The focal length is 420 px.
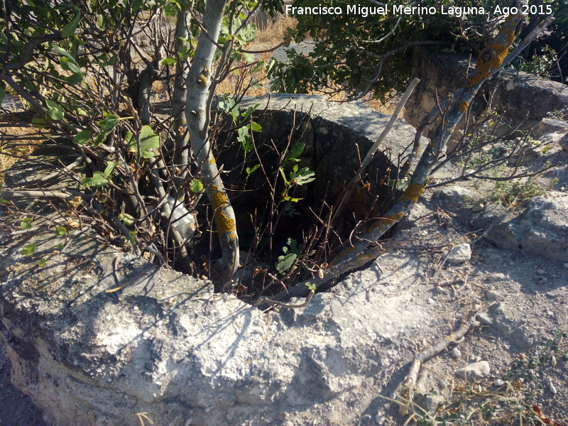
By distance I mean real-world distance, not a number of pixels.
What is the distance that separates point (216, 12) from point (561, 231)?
5.42 feet

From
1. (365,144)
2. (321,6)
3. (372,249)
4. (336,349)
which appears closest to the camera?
(336,349)

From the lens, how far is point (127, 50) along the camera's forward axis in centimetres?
201

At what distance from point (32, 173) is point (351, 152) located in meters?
1.71

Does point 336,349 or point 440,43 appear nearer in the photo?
point 336,349

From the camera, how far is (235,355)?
1.44m

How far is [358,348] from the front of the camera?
1512 mm

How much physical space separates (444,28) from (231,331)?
3.49m

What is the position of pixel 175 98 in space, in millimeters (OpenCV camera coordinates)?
(-528, -559, 2066)

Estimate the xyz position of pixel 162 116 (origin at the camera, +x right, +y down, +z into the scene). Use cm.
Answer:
(-74, -59, 258)

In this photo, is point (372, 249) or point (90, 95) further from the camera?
point (372, 249)

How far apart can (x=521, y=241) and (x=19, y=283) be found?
2.05 metres

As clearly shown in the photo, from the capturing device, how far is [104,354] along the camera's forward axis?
1393 millimetres

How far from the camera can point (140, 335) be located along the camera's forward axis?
1.43m

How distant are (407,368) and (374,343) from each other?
15 cm

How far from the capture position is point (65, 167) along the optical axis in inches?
69.3

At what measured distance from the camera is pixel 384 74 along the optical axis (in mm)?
4355

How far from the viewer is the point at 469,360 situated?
61.2 inches

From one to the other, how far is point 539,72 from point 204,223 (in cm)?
324

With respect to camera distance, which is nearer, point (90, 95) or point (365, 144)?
point (90, 95)

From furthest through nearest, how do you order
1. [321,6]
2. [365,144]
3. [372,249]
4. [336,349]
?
[321,6], [365,144], [372,249], [336,349]

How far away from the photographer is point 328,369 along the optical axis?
58.1 inches

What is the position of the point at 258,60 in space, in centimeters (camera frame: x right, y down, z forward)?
(-11, -65, 181)
